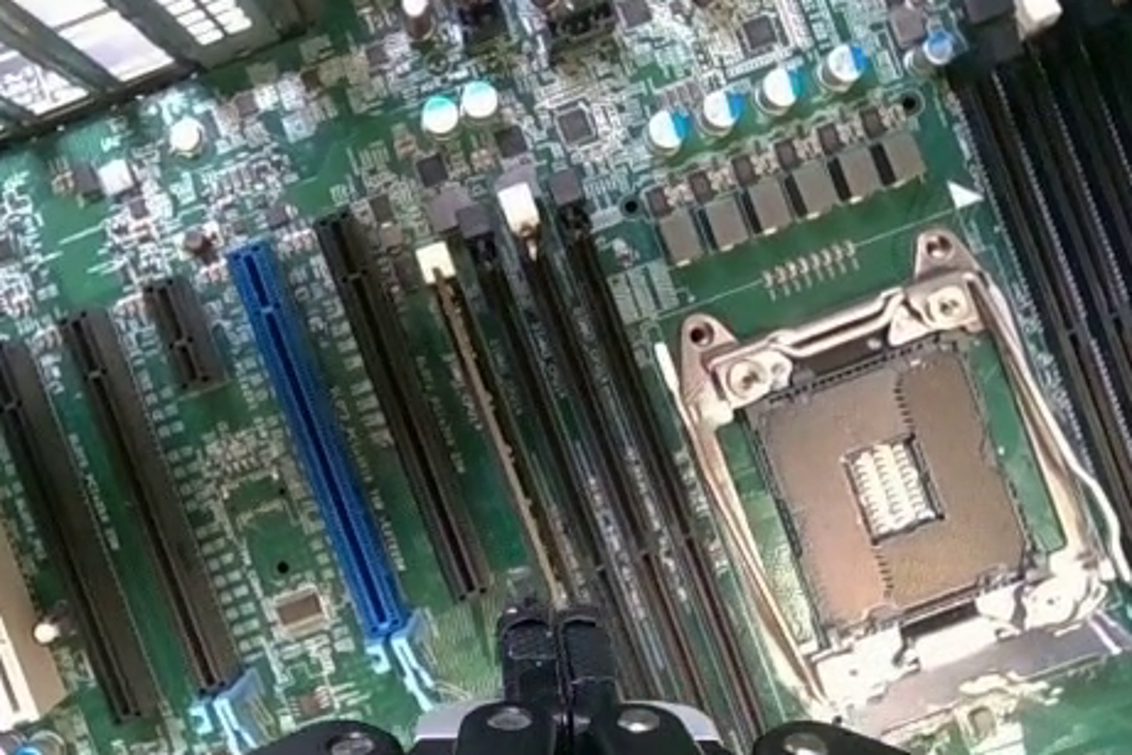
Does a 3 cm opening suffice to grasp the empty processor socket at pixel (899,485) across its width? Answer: No
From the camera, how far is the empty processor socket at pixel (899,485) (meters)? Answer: About 0.215 m from the camera.
